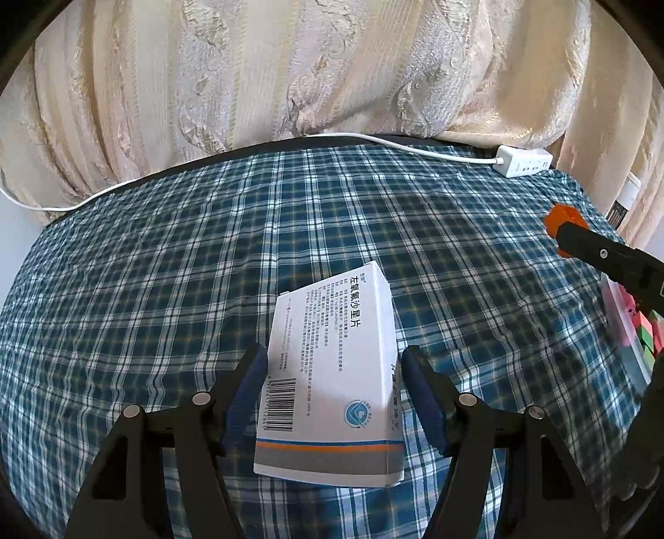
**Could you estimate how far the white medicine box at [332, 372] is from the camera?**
Maybe 10.1 cm.

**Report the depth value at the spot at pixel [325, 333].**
Estimated at 11.3 cm.

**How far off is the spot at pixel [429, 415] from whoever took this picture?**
Roughly 7.4 cm.

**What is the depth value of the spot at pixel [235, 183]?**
I'd estimate 27.3 cm.

